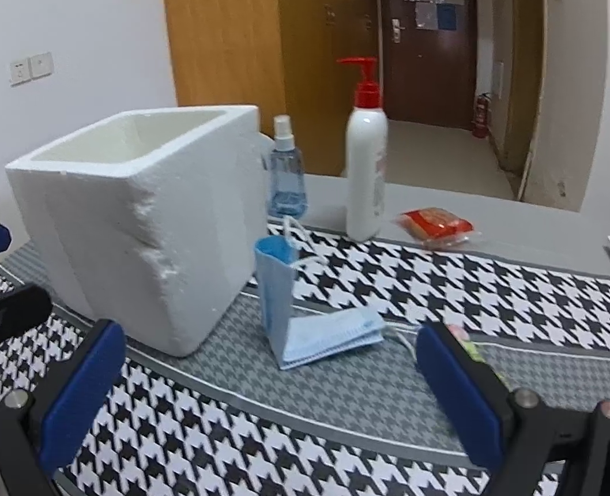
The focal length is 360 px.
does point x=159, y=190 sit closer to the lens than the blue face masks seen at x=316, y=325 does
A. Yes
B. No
A
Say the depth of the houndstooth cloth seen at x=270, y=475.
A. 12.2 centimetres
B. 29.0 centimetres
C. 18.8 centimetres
C
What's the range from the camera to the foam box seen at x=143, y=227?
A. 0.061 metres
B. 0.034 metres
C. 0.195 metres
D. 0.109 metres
C
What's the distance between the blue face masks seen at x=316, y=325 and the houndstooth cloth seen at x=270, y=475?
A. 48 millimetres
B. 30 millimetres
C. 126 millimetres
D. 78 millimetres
C
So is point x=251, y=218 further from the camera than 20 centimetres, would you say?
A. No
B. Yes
B
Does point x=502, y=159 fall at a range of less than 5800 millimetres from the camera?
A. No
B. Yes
B
